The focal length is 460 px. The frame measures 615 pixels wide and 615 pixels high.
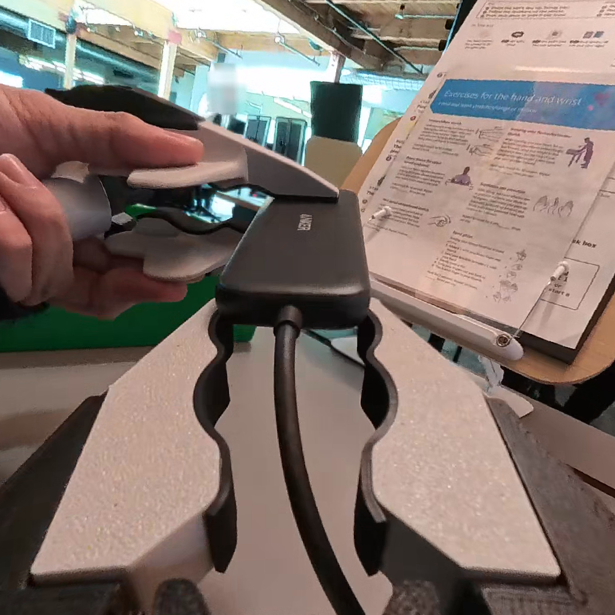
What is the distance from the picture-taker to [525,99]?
518mm

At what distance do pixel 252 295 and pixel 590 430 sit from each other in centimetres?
57.8

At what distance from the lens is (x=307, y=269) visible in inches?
5.04

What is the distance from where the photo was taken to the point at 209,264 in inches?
7.28

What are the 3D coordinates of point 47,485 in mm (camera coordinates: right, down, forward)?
(-42, 29, 70)

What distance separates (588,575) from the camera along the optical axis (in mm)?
60

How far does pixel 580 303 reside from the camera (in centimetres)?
40.4

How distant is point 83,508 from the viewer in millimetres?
67

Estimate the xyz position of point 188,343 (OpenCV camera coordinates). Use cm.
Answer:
(-2.8, 0.9, 10.7)

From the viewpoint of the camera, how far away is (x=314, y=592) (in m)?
0.22

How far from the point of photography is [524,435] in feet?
0.27

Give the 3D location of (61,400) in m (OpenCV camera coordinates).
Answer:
(-0.176, 0.069, 0.320)

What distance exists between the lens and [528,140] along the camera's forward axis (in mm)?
495
